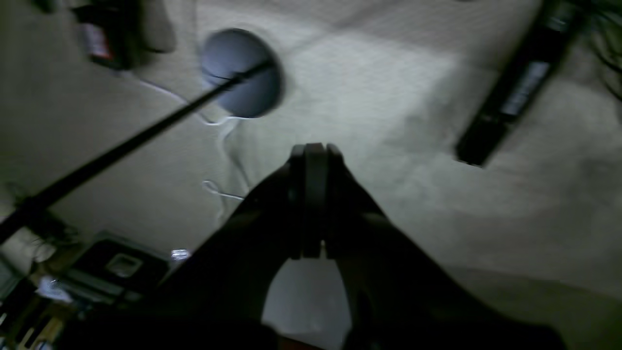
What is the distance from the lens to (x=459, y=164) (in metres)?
0.267

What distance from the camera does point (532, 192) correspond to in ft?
0.855

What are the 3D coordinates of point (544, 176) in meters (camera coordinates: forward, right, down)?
(0.248, 0.216, -0.002)

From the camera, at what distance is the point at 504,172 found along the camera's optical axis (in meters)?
0.258

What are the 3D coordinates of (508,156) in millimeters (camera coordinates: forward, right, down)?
(248, 182, -20)

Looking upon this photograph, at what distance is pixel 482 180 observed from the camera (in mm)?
270

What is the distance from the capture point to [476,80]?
221mm

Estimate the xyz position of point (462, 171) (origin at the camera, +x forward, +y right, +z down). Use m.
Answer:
(0.271, 0.151, -0.006)

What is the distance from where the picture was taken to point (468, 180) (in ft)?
0.900

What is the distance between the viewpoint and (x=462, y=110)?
238 mm

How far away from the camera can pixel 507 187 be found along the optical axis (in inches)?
10.48

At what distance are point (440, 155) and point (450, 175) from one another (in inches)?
1.06

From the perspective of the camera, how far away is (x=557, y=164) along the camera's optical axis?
0.783ft
